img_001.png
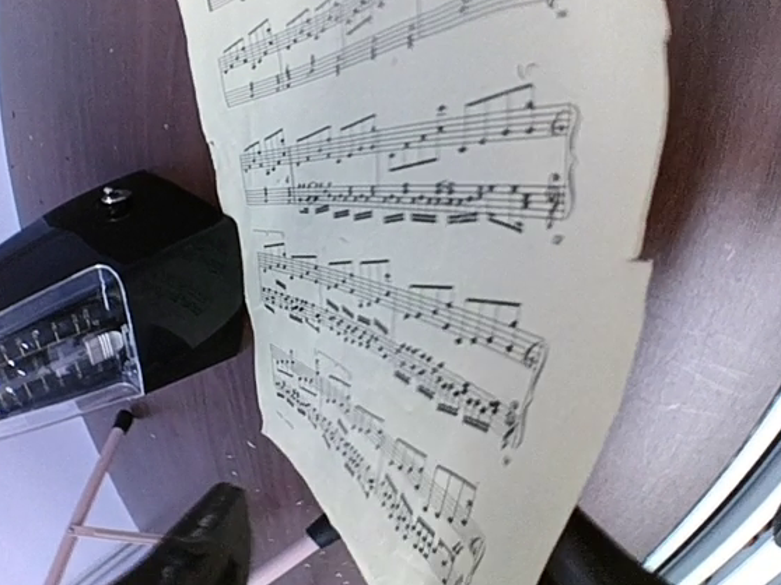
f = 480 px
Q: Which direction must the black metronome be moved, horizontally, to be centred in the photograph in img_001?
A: right
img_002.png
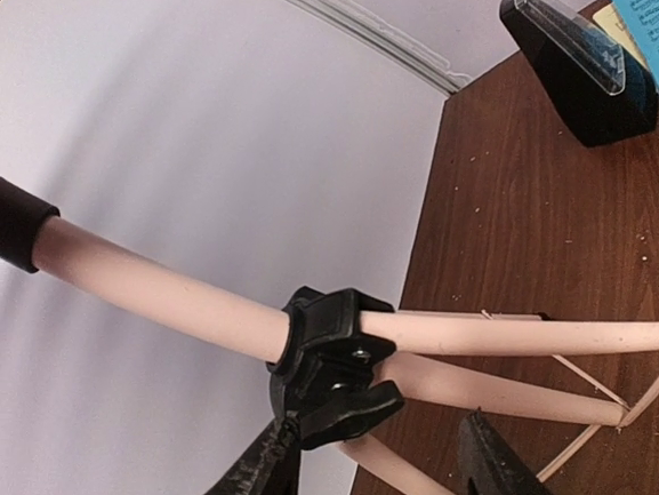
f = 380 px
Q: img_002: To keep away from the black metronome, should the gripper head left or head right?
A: left
